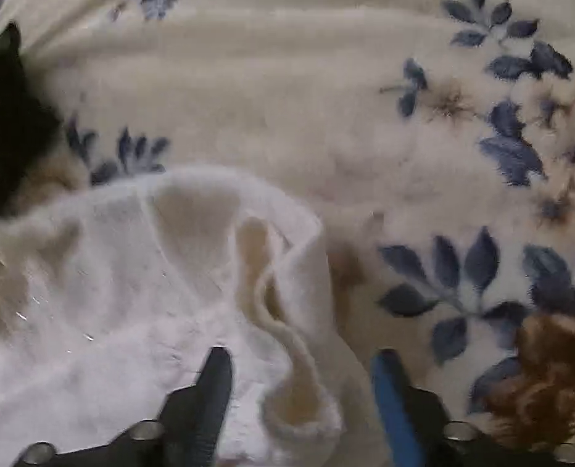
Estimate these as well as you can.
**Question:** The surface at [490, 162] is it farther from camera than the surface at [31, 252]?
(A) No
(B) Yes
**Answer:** (A)

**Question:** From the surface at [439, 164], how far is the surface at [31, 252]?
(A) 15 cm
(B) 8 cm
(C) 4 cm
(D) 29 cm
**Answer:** (D)

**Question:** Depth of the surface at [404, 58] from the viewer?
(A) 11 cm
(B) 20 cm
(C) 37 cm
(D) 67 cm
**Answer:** (B)

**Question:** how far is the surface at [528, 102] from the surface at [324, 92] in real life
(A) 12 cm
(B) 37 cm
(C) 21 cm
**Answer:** (A)

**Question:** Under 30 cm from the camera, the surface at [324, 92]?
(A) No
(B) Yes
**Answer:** (B)

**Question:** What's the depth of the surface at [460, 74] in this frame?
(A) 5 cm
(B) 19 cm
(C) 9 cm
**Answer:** (B)

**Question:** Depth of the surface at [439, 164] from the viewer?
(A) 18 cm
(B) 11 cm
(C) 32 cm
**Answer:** (A)

